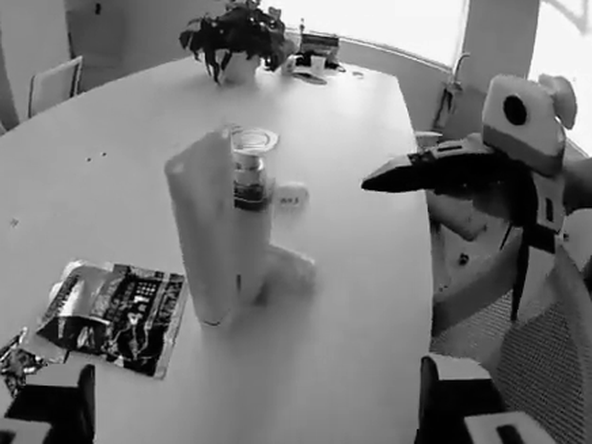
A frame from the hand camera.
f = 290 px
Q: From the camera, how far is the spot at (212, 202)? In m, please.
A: In camera coordinates, the spot at (212, 202) has a depth of 0.153 m.
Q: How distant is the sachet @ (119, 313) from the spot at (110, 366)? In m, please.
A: The straight-line distance between the spot at (110, 366) and the sachet @ (119, 313) is 0.057 m.
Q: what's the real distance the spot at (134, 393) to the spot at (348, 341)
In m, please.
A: The distance from the spot at (134, 393) to the spot at (348, 341) is 0.206 m.
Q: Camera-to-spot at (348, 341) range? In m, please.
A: Measured from the camera, the spot at (348, 341) is 0.262 m away.
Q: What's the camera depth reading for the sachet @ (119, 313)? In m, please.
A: Looking through the camera, the sachet @ (119, 313) is about 0.232 m away.
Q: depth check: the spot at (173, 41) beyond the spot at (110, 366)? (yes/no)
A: yes
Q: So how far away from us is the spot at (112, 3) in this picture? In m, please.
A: The depth of the spot at (112, 3) is 1.848 m.
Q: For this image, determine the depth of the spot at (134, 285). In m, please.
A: The spot at (134, 285) appears at a camera distance of 0.262 m.
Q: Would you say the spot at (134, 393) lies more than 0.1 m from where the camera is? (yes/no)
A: yes
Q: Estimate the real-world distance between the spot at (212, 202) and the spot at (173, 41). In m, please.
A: Going straight from the spot at (212, 202) to the spot at (173, 41) covers 2.841 m.
